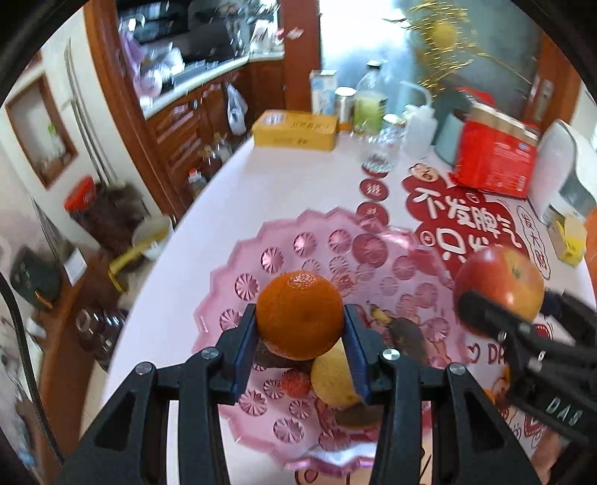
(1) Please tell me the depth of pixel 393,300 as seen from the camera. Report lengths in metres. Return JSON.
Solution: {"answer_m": 0.254}
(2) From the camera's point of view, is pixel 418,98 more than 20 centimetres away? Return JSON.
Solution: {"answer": true}
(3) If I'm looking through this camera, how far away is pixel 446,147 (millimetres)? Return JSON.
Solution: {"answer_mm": 433}
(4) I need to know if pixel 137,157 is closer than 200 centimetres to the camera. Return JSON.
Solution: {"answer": true}
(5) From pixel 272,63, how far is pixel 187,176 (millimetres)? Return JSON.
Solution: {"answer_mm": 1169}
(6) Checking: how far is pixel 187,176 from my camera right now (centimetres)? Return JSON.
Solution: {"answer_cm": 124.6}
